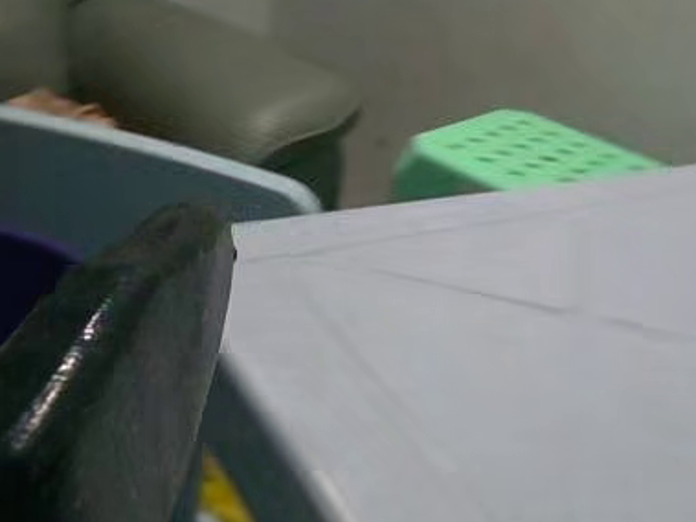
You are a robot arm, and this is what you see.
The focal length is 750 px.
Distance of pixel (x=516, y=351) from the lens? 24.2 centimeters.
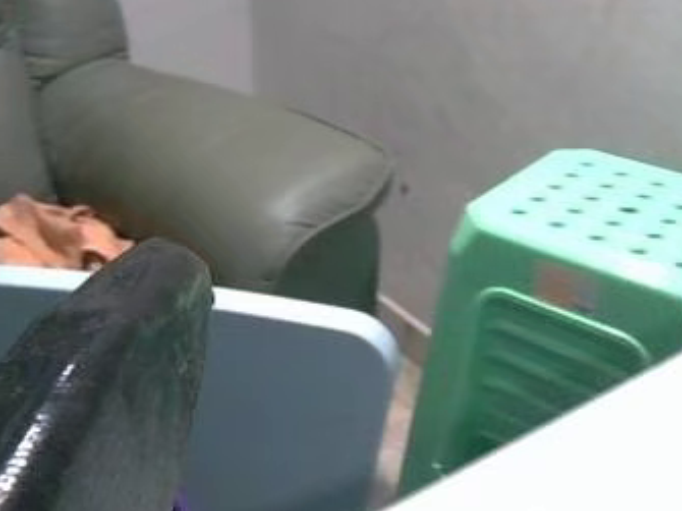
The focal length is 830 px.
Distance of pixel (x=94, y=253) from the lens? 90.7 centimeters.
